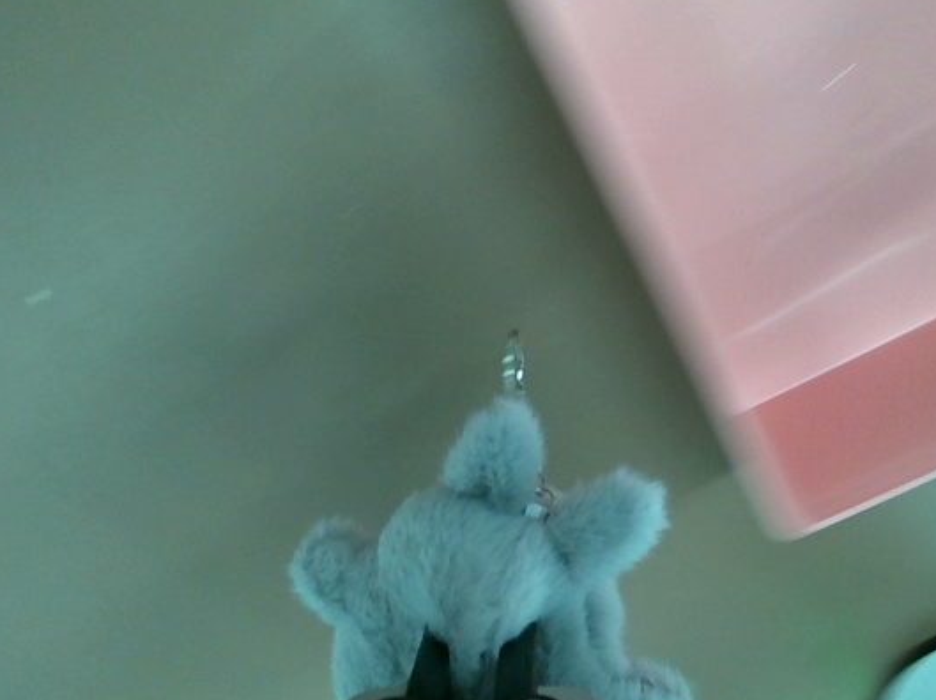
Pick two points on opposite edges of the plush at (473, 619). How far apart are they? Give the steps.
True span ≈ 8.8 cm
Endpoints: (334, 684), (658, 535)
Apparent span = √((658 - 334)² + (684 - 535)²) = 357 px
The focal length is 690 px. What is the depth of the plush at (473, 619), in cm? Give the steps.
Depth = focal length × true span / apparent span = 690 × 8.8 / 357 = 17.0 cm
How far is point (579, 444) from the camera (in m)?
0.416
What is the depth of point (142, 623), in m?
0.467
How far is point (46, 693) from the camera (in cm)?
49.4
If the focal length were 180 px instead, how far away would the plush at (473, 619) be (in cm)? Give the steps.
Depth = focal length × true span / apparent span = 180 × 8.8 / 357 = 4.4 cm
